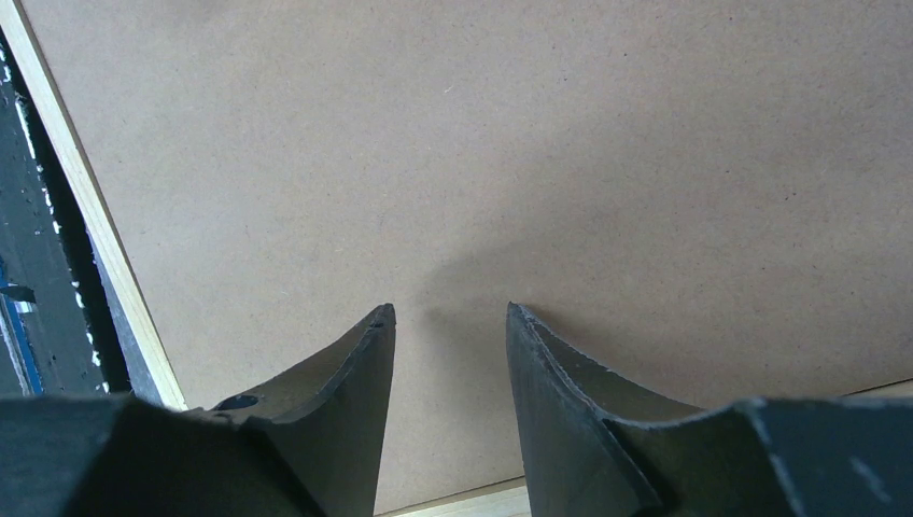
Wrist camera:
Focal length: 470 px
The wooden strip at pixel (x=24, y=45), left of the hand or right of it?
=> Left.
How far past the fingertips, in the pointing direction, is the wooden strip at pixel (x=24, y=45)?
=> ~13.9 centimetres.
